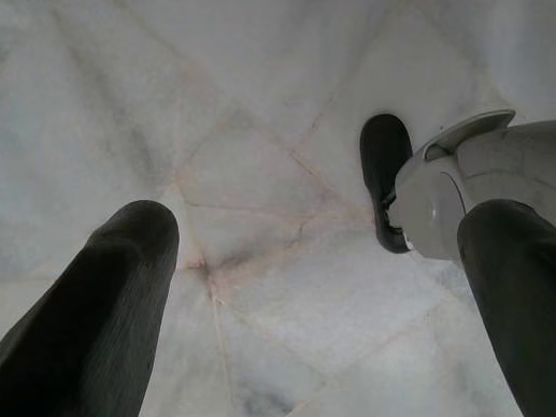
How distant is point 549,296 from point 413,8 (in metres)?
0.567

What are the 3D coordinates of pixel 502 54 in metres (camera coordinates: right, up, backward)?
(0.289, 0.199, -0.550)

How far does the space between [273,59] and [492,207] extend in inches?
20.43

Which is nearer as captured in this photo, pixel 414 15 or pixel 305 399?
pixel 414 15

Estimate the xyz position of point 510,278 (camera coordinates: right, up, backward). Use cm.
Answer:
(4.3, -1.3, -8.1)

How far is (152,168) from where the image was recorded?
0.612 m

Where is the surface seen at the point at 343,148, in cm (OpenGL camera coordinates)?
(8.8, 8.0, -58.4)

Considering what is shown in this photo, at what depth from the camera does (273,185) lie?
1.970ft

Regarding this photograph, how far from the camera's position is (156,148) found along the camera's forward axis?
60.7 centimetres

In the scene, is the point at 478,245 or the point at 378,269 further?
the point at 378,269

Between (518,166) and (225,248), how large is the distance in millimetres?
472

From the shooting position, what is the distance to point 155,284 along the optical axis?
0.086m

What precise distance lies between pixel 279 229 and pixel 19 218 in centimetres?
38.0

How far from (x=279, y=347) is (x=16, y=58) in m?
0.546

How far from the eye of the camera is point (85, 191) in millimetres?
628

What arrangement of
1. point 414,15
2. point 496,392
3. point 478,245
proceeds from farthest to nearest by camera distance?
point 496,392
point 414,15
point 478,245

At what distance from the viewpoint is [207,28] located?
57.6 cm

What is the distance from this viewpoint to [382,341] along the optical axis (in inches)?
24.40

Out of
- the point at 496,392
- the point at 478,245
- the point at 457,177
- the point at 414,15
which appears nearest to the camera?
the point at 478,245

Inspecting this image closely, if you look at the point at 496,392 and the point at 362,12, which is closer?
the point at 362,12

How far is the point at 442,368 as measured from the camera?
0.618 m

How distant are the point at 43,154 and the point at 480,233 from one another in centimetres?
65.5

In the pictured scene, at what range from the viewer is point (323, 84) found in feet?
1.881
